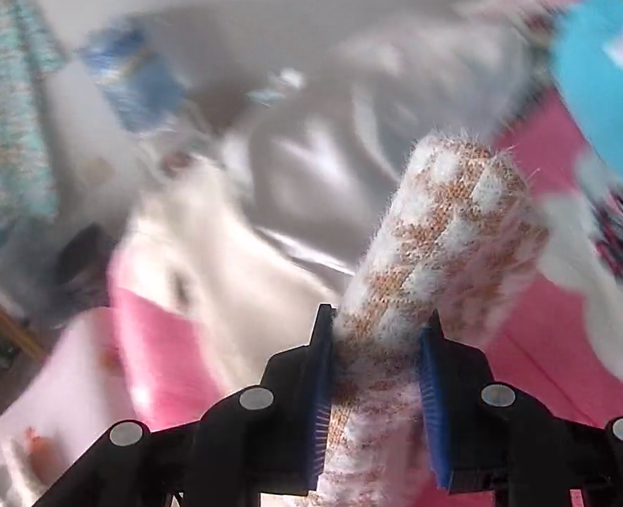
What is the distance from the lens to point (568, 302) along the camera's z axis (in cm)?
27.9

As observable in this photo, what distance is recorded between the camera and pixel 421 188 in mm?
101

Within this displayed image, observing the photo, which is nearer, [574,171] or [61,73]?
[574,171]

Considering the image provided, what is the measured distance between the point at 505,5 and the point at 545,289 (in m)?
0.63

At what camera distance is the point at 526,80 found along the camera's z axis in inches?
18.07

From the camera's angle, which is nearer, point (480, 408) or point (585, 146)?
point (480, 408)

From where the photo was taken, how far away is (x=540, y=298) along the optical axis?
294 millimetres

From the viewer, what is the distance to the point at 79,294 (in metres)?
1.39

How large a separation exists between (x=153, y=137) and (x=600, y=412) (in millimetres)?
1499

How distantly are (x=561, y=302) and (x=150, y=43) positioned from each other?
1490mm

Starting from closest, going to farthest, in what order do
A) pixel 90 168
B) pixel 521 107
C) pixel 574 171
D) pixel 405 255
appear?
pixel 405 255 < pixel 574 171 < pixel 521 107 < pixel 90 168

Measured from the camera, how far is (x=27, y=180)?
1.45 meters

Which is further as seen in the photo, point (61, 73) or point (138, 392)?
point (61, 73)

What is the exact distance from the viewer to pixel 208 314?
361 millimetres

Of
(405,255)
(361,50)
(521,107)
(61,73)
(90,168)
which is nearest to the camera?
(405,255)

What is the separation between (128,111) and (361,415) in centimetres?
154.6

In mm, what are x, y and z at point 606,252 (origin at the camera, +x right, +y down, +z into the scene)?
(231, 4, 288)

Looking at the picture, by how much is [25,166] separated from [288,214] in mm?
1585

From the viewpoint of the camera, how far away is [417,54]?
0.48 metres

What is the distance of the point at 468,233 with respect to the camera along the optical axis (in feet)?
0.32

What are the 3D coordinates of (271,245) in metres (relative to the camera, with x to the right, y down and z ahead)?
(-0.031, -0.006, 0.336)

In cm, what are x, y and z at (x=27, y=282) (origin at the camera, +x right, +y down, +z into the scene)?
(-115.1, 14.3, 149.0)

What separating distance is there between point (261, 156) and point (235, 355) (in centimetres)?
17.6
